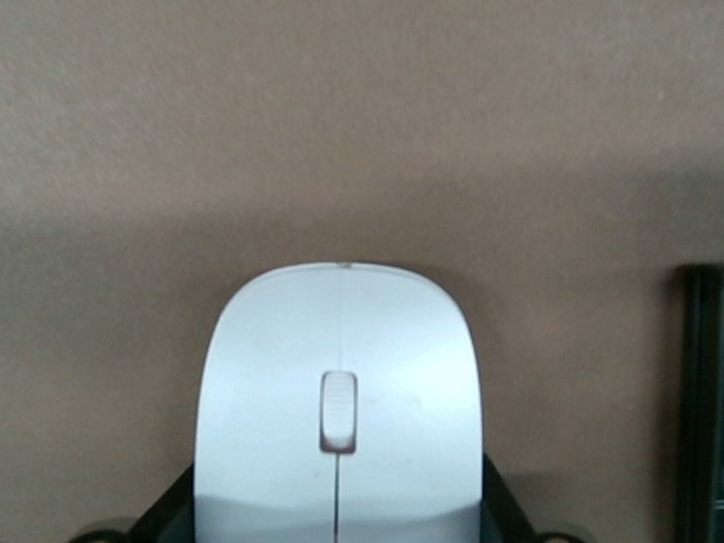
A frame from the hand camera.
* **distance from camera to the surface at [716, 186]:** 13.7 centimetres
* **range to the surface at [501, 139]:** 13.8 centimetres
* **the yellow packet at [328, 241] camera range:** no yellow packet in view
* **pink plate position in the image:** not in frame
